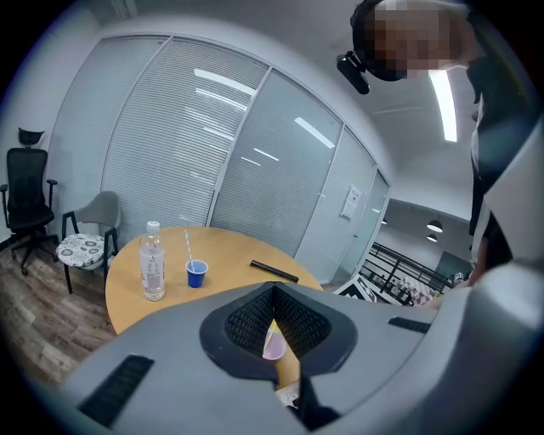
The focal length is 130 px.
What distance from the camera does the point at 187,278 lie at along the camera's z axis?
40.3 centimetres

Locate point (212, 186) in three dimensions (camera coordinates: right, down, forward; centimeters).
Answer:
(-50.8, -27.0, 102.7)

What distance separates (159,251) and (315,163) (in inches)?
59.12

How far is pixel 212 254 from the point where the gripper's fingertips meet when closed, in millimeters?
624

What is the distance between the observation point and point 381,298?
2068 millimetres

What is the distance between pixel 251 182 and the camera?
113.7 cm

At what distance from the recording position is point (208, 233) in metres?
0.863

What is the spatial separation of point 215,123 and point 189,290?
1176 mm

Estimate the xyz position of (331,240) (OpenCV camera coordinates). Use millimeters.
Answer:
(876, 330, 1802)

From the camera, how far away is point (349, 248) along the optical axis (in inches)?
82.85

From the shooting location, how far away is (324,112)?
1.198 m

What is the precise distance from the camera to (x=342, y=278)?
7.622 ft

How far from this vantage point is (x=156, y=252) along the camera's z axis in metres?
0.244

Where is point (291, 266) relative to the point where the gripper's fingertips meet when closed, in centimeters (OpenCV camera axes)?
(12.2, 26.8, 70.3)

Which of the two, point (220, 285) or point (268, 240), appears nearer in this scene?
point (220, 285)

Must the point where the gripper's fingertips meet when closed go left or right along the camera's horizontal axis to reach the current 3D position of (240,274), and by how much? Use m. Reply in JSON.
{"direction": "left", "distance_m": 0.151}

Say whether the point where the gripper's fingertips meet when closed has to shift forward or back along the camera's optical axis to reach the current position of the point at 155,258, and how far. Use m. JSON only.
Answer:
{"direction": "forward", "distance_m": 0.127}

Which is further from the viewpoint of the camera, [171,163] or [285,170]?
[285,170]

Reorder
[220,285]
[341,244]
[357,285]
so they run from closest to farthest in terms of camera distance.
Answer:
1. [357,285]
2. [220,285]
3. [341,244]

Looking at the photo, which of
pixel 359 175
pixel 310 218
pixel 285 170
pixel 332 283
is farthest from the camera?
pixel 332 283

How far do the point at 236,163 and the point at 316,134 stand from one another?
0.946 meters

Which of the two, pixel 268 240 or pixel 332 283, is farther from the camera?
pixel 332 283

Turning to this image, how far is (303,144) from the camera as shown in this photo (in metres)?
1.221

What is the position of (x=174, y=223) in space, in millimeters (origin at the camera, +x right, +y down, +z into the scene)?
(-859, 53, 973)

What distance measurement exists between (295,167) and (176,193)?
113.8 centimetres

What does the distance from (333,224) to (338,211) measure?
0.206 metres

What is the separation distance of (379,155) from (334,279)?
251.5 cm
